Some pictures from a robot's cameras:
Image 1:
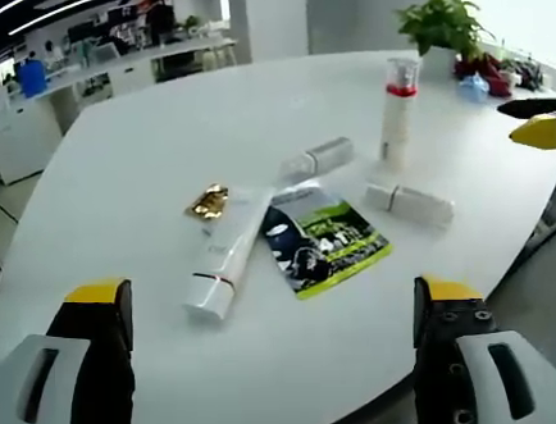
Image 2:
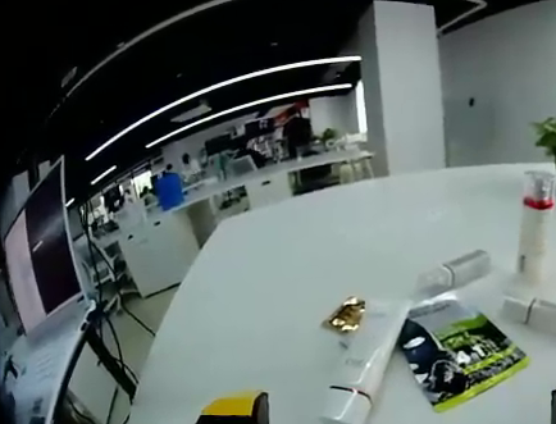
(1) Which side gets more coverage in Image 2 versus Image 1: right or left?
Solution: left
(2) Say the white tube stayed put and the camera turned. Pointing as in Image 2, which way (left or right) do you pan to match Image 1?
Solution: right
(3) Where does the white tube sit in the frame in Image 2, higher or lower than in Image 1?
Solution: lower
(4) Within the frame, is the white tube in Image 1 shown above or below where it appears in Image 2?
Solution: above
